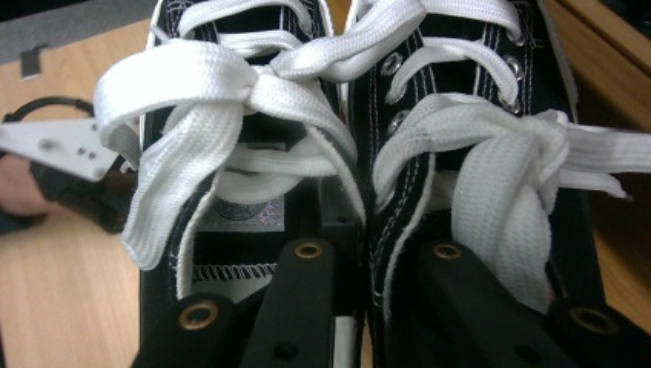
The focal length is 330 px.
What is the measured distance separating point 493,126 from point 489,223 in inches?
1.01

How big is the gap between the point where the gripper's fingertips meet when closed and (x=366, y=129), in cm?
2.8

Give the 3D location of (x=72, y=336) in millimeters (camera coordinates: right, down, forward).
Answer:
(-234, 142, 307)

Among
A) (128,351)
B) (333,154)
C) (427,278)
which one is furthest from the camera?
(128,351)

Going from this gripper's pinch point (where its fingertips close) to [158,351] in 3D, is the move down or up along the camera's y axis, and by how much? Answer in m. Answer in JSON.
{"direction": "down", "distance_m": 0.019}

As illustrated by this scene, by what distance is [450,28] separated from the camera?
0.133m

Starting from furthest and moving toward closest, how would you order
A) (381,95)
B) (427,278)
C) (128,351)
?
(128,351) → (381,95) → (427,278)

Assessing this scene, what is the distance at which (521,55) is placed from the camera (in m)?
0.135

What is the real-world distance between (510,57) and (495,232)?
0.089 m

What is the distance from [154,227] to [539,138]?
10.4 cm

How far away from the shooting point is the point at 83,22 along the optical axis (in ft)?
3.365

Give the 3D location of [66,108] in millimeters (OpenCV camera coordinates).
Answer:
(-320, -94, 410)

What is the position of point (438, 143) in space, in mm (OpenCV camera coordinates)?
(29, -10, 86)

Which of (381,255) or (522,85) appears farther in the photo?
(522,85)

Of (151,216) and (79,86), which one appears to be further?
(79,86)

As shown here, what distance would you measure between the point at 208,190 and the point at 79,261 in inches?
13.31

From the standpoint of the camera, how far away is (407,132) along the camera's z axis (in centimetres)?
8.9

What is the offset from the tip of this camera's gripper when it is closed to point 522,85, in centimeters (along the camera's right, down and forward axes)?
(6.9, -4.6, 1.9)

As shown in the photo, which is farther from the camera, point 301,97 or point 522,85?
point 522,85

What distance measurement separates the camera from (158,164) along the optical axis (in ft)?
0.270

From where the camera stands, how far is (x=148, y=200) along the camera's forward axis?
0.283 ft

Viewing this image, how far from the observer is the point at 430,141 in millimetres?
86

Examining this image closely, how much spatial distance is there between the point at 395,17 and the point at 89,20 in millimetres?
1282

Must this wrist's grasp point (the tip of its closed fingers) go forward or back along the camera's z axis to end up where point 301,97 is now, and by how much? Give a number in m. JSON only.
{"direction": "back", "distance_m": 0.026}

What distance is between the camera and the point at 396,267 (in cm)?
8.0

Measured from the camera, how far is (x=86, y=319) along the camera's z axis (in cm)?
31.3
